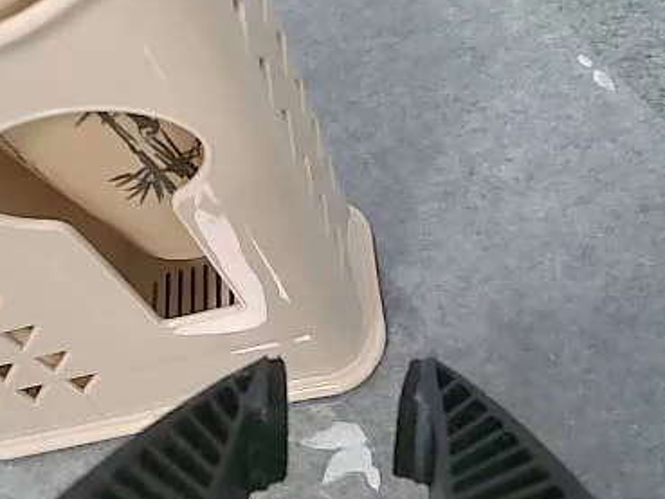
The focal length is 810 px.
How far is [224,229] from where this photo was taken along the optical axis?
180mm

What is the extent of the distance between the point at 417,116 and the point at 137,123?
0.566ft

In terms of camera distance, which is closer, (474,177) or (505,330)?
(505,330)

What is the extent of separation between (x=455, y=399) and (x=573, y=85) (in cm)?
20.3

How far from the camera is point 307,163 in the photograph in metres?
0.201

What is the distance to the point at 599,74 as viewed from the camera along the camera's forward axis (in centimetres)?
29.8

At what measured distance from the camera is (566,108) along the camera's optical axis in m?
0.293

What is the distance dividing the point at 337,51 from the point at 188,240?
6.90 inches

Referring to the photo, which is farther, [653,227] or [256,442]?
[653,227]

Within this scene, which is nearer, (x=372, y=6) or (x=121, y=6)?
(x=121, y=6)

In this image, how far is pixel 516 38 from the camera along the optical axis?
1.048ft

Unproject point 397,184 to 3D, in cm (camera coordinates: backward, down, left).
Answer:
(-29.7, -2.4, -2.4)

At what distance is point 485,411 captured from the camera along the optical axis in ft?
0.397

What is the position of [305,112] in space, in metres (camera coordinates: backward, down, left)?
(-0.211, -0.036, 0.007)

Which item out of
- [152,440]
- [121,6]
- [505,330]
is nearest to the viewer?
[152,440]

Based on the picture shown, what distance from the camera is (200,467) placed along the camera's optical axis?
0.105 m

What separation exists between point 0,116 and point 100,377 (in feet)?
0.351

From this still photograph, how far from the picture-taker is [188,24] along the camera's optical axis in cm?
13.9

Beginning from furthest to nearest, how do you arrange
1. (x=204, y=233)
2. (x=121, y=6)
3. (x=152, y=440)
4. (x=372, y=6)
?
(x=372, y=6), (x=204, y=233), (x=121, y=6), (x=152, y=440)

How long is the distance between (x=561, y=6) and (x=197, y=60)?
0.723 ft

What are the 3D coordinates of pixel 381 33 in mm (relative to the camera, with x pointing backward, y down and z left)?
(-344, -92, -21)

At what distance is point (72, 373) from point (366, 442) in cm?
8.7

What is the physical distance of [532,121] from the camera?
0.966 feet
